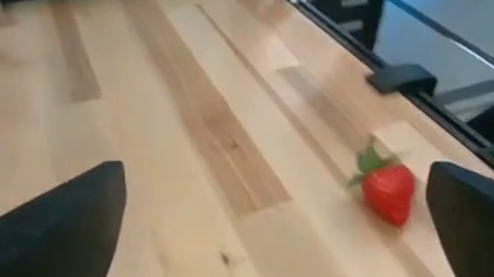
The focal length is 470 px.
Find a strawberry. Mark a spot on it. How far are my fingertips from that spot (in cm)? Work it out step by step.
Where the fingertips would meet: pixel (286, 182), depth ≈ 11.0 cm
Strawberry: pixel (385, 177), depth ≈ 27.4 cm
Forward = object depth − fingertip depth = 27.4 − 11.0 = 16.4 cm
Right of the fingertips ≈ 7.4 cm
Down from the fingertips ≈ 2.6 cm
Total distance = √(forward² + right² + down²) = √(16.4² + 7.4² + 2.6²) = 18.2 cm
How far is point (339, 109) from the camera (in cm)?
37.0
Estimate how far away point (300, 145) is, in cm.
33.5
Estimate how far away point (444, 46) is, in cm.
208.7
